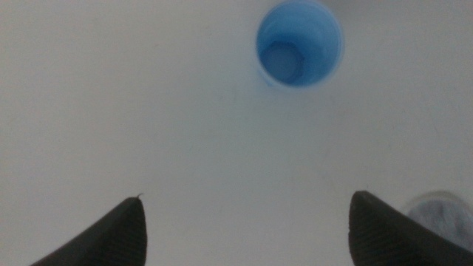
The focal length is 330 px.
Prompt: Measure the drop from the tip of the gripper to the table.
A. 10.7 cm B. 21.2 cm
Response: B

